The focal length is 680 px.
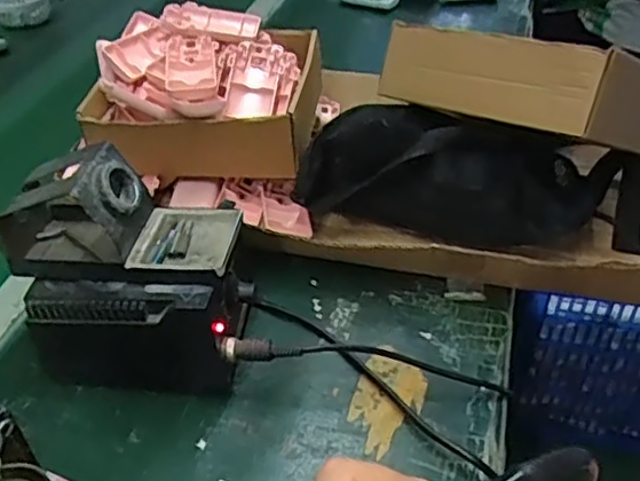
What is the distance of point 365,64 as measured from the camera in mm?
1292

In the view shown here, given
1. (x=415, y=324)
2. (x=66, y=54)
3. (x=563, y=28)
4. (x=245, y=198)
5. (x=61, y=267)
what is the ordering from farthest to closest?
(x=563, y=28) → (x=66, y=54) → (x=245, y=198) → (x=415, y=324) → (x=61, y=267)

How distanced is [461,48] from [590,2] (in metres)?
0.906

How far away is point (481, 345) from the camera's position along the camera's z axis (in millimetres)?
552

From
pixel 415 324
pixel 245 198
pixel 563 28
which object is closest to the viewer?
pixel 415 324

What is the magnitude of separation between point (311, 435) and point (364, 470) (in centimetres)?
23.4

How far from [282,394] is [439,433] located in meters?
0.118

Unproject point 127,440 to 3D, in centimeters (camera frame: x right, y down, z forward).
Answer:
(-13.7, 14.3, 47.6)

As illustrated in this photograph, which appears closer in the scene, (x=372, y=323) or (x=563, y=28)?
(x=372, y=323)

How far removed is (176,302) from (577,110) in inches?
13.50

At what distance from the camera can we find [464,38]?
606 millimetres

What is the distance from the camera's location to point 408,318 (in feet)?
1.873

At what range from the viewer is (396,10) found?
1.170 m

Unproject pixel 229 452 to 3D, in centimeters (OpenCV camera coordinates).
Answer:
(-6.3, 14.8, 47.0)

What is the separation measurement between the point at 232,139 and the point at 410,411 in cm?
29.4

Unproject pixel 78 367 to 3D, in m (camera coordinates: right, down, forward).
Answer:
(-0.185, 0.097, 0.510)

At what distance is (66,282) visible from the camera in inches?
18.97

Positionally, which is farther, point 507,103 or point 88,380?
point 507,103

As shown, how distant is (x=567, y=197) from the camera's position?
61.2cm

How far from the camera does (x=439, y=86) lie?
0.632 m

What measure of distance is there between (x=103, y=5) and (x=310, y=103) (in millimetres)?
718

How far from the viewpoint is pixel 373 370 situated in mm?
531

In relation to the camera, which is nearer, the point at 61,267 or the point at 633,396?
the point at 61,267
